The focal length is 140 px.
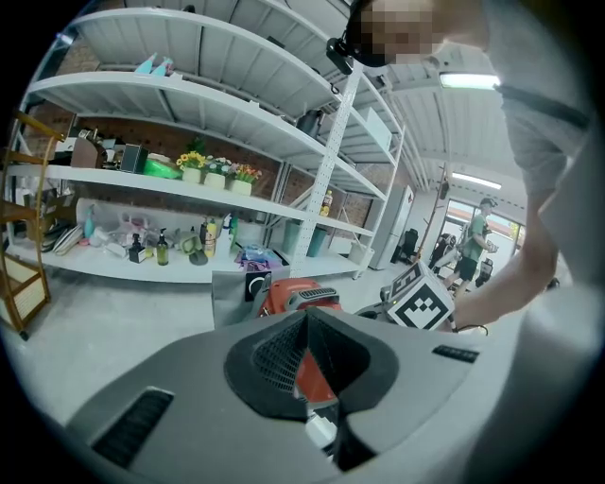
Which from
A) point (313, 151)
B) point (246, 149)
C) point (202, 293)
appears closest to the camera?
point (202, 293)

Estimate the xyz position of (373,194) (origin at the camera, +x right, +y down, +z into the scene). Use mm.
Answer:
(805, -587, 1583)

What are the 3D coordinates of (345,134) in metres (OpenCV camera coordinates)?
(0.374, -1.052, 1.170)

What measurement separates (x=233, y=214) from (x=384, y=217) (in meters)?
2.231

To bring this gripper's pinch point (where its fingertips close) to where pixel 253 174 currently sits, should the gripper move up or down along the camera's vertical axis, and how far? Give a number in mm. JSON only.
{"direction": "up", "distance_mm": 490}

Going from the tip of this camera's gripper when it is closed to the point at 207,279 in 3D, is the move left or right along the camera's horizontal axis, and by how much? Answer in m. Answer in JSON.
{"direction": "left", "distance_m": 0.532}

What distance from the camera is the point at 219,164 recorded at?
0.682m

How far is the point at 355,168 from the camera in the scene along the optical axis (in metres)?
1.817

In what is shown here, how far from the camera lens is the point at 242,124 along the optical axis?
26.54 inches

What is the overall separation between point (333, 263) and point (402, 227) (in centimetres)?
182.5

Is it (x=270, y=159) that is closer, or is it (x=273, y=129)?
(x=273, y=129)

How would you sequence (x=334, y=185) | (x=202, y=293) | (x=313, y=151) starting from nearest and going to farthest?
(x=202, y=293) < (x=313, y=151) < (x=334, y=185)

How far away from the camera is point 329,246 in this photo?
2093 millimetres

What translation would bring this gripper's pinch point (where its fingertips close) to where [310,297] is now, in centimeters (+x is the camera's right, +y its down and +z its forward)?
(0.0, 6.6, 19.3)

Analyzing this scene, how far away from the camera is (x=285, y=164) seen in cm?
126.2

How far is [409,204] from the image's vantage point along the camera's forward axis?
88.94 inches

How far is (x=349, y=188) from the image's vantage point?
1727 mm

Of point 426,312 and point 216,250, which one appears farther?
point 216,250

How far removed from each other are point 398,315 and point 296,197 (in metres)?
1.576

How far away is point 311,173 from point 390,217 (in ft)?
5.071

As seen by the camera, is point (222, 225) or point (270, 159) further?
point (270, 159)

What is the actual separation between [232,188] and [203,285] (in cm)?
66.2

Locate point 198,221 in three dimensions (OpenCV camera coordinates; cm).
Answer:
(-90.7, -17.9, 103.2)

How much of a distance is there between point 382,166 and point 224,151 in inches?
105.07

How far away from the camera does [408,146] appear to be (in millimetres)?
2251

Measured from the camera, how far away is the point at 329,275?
163.2cm

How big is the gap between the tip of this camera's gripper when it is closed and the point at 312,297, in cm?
20.7
